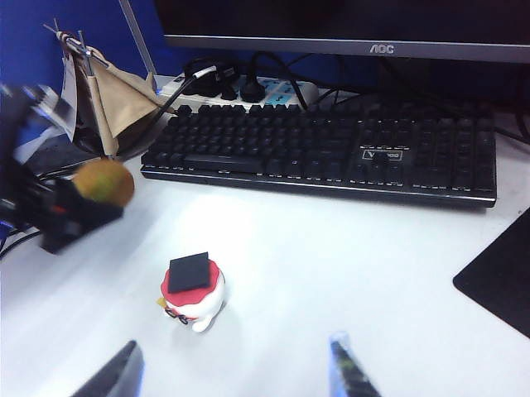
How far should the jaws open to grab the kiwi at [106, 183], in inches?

2.2 inches

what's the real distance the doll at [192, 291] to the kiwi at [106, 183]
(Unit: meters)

0.134 meters

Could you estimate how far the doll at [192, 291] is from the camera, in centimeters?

31.8 centimeters

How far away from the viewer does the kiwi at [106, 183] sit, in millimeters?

356 millimeters

